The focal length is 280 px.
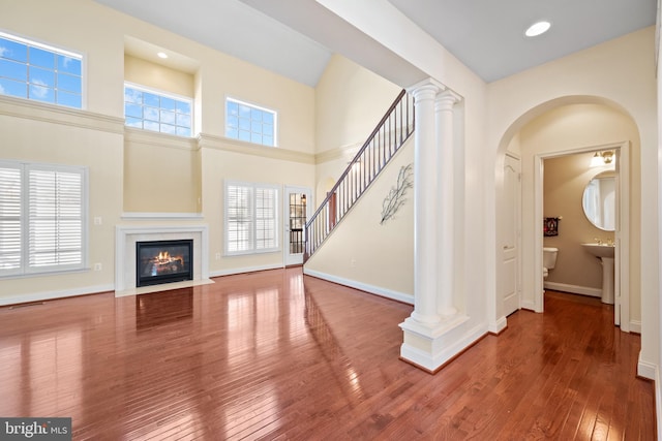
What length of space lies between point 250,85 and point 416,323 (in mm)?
6641

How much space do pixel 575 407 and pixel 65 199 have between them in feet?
22.2

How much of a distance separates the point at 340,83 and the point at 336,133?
52.9 inches

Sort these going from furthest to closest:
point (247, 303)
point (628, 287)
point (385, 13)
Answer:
point (247, 303)
point (628, 287)
point (385, 13)

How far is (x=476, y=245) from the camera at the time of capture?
2.91 metres

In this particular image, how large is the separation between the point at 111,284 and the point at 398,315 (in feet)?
16.3

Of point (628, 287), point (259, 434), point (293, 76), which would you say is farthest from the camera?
point (293, 76)

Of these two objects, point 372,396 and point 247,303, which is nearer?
point 372,396

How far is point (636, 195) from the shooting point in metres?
2.96

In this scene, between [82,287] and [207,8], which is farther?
[207,8]

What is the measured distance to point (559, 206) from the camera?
479cm

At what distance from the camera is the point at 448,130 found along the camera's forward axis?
2631 mm

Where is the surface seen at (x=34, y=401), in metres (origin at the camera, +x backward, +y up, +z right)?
(-1.96, -1.29, -2.10)

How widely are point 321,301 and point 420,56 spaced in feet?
11.3

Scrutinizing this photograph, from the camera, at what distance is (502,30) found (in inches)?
89.4

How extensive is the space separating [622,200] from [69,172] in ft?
25.3

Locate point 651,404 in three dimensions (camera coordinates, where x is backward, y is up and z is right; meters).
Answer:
(-1.92, -1.29, 2.24)

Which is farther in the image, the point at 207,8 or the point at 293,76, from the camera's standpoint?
the point at 293,76

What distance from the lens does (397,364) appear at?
245 centimetres

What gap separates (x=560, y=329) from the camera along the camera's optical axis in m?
3.16

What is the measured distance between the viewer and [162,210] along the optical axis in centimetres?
597

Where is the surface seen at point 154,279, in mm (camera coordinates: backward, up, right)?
(-5340, -1143, -3418)

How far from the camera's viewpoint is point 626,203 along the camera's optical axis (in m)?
3.03
